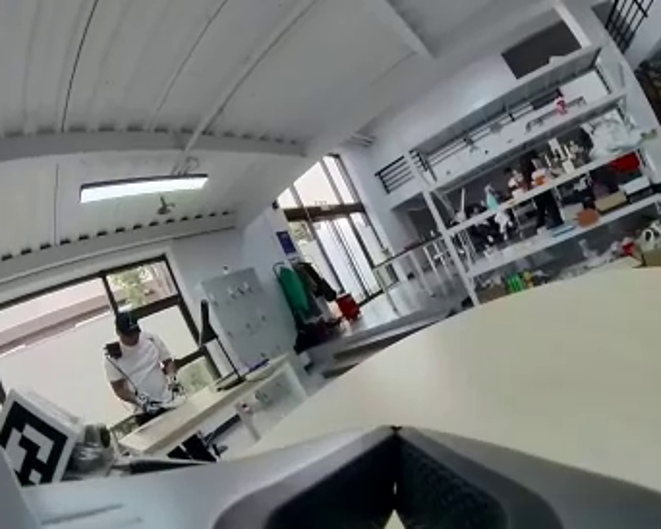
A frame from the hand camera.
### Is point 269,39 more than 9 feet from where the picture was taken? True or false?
false

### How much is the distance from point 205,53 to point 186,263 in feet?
Point 186,263 lies at a distance from point 205,53 of about 9.4 feet.

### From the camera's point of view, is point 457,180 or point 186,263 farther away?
Between point 186,263 and point 457,180, the one lying at greater depth is point 186,263.

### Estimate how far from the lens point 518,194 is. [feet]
Point 518,194 is at a depth of 6.2 feet.

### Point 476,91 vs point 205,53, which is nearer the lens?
Of the two, point 476,91 and point 205,53, the one nearest the camera is point 205,53.

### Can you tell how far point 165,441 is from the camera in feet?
From the viewpoint of this photo, point 165,441 is 3.7 feet away.

